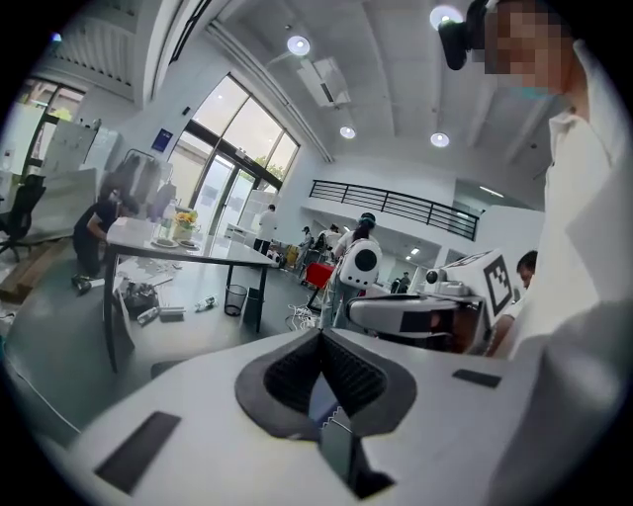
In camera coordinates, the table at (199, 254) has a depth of 2 feet.
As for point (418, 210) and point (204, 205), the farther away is point (418, 210).
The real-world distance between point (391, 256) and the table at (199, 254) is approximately 23 feet.
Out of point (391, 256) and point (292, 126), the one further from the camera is point (391, 256).
